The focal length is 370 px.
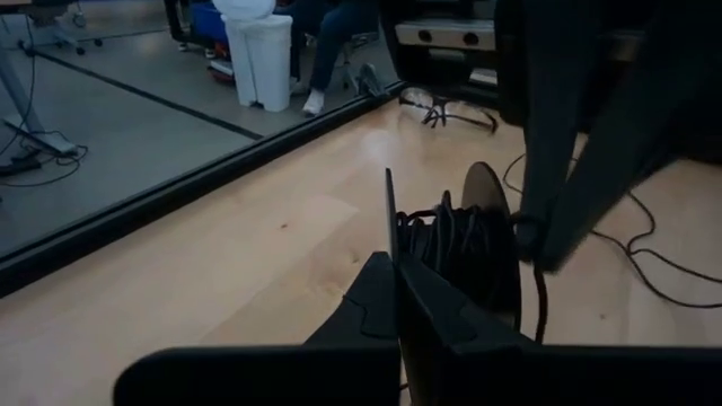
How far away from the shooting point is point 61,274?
25.1cm

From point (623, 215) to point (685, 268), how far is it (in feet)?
0.233

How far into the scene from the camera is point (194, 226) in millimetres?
301

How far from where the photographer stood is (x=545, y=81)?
10.7 centimetres

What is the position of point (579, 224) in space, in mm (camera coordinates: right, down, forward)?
(54, 5, 91)

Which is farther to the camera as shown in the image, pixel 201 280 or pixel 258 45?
pixel 258 45

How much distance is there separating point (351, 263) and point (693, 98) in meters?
0.219

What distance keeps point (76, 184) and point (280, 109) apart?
1329 millimetres

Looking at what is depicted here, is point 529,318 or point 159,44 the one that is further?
point 159,44

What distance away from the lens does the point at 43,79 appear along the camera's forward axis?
9.193 feet

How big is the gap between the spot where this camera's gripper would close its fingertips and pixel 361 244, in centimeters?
18.7

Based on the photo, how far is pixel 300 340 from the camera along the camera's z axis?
220 millimetres

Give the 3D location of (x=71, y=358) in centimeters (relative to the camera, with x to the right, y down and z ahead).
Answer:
(-16.3, 8.5, 20.2)

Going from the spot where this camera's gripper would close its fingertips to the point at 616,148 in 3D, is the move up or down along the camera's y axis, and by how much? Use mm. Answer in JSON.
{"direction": "up", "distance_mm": 34}

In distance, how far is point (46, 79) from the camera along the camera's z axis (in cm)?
280.6

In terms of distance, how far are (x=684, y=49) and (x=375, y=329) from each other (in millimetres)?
105

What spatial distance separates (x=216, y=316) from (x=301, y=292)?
5.6 cm

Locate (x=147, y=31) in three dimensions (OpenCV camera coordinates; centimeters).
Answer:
(-256.6, -208.0, 428.9)

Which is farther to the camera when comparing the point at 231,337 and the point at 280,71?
the point at 280,71

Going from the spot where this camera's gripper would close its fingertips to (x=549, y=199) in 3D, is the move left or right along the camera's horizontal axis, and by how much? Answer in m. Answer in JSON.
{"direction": "right", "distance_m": 0.040}

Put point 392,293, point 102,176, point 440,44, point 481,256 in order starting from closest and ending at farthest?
point 392,293 → point 481,256 → point 440,44 → point 102,176

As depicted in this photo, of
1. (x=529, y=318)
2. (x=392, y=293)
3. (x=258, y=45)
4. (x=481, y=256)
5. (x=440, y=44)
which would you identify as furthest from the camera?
(x=258, y=45)

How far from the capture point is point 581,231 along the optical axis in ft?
0.297

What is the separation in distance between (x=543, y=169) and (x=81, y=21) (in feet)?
17.675

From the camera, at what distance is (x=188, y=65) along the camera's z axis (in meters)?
3.318

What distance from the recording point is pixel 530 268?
0.278m

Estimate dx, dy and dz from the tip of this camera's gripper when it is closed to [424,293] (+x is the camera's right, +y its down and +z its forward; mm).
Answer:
(3, 0, -32)
